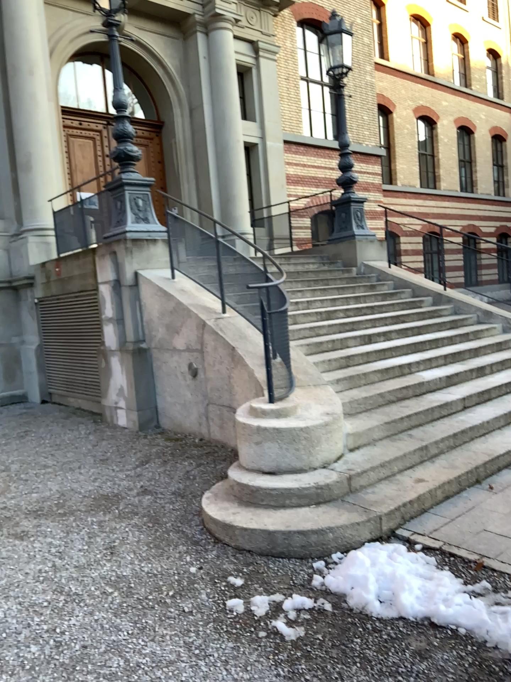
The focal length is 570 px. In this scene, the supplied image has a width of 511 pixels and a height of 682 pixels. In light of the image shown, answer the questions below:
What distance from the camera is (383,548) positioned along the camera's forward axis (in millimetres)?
3285

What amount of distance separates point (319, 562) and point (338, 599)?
38 cm

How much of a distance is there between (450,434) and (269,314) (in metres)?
1.87

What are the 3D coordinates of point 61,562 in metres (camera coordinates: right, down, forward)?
(-1.17, 1.38, 3.44)

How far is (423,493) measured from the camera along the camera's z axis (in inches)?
153

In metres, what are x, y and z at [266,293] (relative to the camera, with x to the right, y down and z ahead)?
(0.09, -0.30, 4.24)

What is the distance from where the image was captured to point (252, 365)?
16.2 feet

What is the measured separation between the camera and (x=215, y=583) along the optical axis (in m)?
3.12

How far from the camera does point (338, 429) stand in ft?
14.1

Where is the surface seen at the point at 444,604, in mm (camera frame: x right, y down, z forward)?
(917, 1307, 2738)

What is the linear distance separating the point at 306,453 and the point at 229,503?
2.12 feet

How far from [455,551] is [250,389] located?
2187mm

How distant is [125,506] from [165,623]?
5.04ft

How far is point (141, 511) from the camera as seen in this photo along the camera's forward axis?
13.5 ft

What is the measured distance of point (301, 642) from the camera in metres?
2.60

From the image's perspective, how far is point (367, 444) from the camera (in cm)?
437

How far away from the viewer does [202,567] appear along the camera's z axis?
10.8 ft
